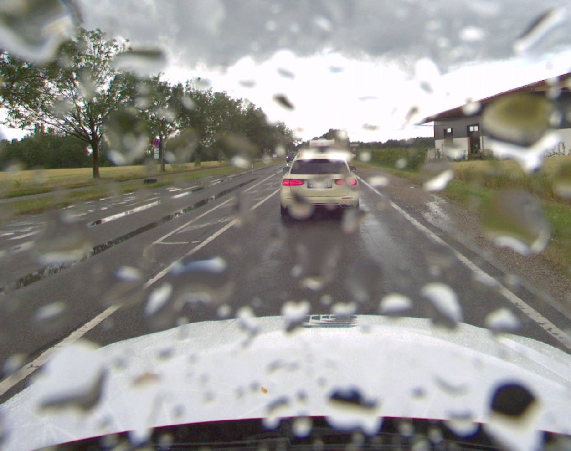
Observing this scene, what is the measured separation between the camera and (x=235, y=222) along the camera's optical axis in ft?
32.7

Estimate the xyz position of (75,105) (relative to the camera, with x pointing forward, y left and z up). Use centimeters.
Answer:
(3239, 1522, 869)

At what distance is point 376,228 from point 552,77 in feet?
118

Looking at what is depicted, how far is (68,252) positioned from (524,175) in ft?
48.3

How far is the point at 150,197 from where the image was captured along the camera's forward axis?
61.7 ft

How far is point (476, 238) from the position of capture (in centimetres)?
740

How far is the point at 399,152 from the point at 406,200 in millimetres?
32843

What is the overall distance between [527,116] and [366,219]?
160 feet

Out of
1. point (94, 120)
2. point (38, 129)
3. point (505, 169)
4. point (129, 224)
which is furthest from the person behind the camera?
point (94, 120)

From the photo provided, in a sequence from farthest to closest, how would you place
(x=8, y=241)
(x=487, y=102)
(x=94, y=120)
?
(x=487, y=102)
(x=94, y=120)
(x=8, y=241)

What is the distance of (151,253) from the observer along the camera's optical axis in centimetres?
727

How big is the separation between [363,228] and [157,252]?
393 centimetres

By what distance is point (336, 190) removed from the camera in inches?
370

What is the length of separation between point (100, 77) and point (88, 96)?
2.67 metres

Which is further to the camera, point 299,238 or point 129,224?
point 129,224

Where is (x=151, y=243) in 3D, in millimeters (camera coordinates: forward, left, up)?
(8043, 2292, -257)

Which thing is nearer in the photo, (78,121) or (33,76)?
(33,76)

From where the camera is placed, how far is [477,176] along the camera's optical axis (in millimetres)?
20120

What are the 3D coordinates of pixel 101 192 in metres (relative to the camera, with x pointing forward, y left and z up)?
(24.09, 9.58, 1.81)

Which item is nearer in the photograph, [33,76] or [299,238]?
[299,238]

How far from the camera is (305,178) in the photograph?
9.47 m

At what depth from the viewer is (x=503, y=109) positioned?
5495 cm

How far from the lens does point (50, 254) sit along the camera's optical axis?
25.8 feet
